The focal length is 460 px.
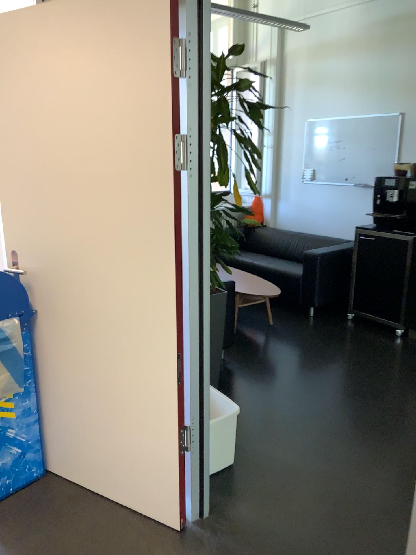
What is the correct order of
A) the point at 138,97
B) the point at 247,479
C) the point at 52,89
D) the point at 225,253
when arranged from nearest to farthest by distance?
the point at 138,97 < the point at 52,89 < the point at 247,479 < the point at 225,253

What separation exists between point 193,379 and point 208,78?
1.42 meters

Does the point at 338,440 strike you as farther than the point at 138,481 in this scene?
Yes

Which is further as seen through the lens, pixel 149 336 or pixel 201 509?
pixel 201 509

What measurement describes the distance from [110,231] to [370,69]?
3.74 m

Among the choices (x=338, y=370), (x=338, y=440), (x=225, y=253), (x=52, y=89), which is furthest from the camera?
(x=338, y=370)

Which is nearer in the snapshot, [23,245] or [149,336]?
[149,336]

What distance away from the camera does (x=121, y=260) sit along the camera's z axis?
1814 millimetres

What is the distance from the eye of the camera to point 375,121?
14.8 feet

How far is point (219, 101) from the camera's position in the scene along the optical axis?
249cm

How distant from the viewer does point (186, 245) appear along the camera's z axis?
1753 millimetres

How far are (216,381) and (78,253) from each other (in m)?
1.41

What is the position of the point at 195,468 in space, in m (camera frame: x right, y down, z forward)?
(-0.05, 0.86, 2.04)

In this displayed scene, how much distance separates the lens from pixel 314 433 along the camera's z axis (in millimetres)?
2643

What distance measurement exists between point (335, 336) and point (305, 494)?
2.07 metres

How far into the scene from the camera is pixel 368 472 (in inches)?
91.0

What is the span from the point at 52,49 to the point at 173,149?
25.0 inches

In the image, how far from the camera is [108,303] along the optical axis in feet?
6.22

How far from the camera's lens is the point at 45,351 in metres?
2.17

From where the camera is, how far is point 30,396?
7.12 feet

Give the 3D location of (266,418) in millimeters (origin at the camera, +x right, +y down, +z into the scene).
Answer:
(358, 886, 2793)

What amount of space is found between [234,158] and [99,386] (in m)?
1.44

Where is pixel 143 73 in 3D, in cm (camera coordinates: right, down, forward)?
(-22, -67, 158)
